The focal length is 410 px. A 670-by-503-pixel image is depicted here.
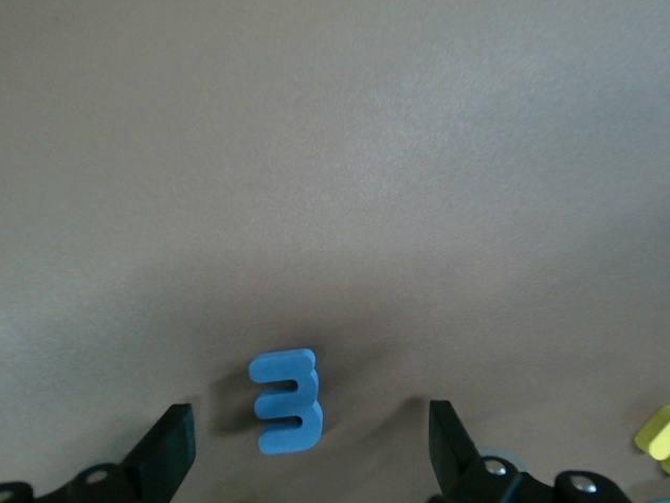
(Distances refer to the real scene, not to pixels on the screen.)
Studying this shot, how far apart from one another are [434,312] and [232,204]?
0.287 ft

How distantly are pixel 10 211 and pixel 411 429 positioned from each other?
0.173 m

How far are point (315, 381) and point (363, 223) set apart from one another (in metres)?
0.062

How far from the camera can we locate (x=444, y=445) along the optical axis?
12.7 centimetres

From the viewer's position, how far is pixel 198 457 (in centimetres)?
15.8

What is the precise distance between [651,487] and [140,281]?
218mm

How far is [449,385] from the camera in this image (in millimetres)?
159

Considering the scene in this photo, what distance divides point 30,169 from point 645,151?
0.770ft

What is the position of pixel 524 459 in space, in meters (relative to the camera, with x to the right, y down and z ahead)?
(0.076, 0.083, 0.161)

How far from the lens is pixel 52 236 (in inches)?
6.04

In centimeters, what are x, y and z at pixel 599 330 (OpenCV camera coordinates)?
(10.5, 3.2, 16.0)

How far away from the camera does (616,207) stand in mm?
158

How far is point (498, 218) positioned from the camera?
15.7cm

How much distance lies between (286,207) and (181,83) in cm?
6.0

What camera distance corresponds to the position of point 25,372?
0.155 m

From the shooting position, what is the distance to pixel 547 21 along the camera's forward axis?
0.510ft

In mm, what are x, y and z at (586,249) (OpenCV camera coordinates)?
(99, -1, 159)

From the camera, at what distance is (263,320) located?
0.514 feet
